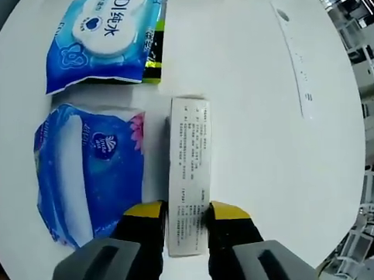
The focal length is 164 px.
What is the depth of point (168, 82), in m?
0.173
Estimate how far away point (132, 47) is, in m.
0.132
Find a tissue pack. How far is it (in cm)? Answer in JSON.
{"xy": [91, 171], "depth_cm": 8.7}
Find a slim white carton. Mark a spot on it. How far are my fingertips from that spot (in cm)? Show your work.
Where the fingertips would meet: pixel (199, 191), depth ≈ 12.8 cm
Slim white carton: pixel (188, 175), depth ≈ 10.4 cm
Ahead = object depth − fingertip depth = 10.4 − 12.8 = -2.4 cm
Right of the fingertips ≈ -1.0 cm
Down from the fingertips ≈ -2.3 cm
Distance = √(ahead² + right² + down²) = √((-2.4)² + (-1.0)² + (-2.3)²) = 3.5 cm
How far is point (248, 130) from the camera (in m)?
0.193
